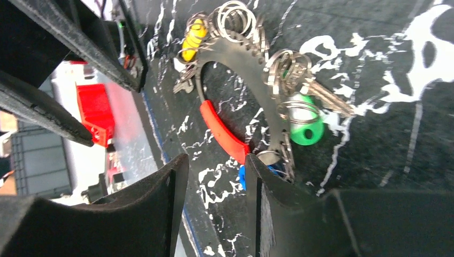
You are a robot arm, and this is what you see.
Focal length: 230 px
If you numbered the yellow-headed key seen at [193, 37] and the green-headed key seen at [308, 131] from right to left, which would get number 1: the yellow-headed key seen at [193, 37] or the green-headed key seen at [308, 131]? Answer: the green-headed key
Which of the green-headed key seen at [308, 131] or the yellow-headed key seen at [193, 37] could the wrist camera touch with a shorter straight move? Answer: the green-headed key
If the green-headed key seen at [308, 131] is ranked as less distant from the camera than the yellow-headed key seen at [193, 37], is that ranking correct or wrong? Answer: correct
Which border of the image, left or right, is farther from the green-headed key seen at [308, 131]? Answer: left
